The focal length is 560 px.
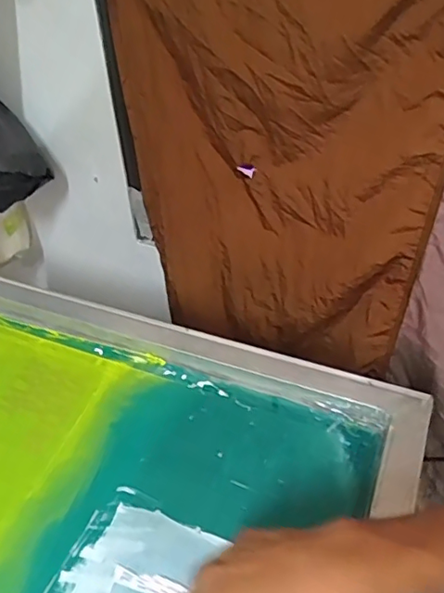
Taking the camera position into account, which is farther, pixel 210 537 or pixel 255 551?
pixel 210 537

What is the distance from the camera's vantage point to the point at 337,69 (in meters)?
0.58

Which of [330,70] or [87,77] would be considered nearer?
[330,70]

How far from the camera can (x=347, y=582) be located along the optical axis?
311 mm

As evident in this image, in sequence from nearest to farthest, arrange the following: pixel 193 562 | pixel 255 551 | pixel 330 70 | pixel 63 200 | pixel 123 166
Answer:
pixel 255 551, pixel 193 562, pixel 330 70, pixel 123 166, pixel 63 200

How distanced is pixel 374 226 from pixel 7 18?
55.9 centimetres

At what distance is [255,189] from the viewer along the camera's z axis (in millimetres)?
766

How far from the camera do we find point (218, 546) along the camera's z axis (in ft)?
1.67

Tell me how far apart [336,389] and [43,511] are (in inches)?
12.54

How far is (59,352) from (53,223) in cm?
38.1

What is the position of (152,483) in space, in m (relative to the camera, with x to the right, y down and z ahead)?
(-0.070, 0.187, 0.556)

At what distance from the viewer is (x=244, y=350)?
2.077ft

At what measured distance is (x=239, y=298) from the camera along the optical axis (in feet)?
2.96

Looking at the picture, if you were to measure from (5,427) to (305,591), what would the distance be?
1.354 ft

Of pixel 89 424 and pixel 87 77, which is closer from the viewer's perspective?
pixel 89 424

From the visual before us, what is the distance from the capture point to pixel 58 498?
54.7 cm

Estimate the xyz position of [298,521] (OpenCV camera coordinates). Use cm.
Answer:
(6.9, 20.5, 51.5)

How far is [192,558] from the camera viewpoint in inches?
19.68

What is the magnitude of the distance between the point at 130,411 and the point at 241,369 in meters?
0.13

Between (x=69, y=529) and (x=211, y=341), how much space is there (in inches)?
9.65

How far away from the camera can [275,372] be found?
61.2cm

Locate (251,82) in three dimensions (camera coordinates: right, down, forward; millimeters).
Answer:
(33, -243, 631)

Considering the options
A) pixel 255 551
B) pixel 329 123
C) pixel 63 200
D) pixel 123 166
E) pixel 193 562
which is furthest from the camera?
pixel 63 200
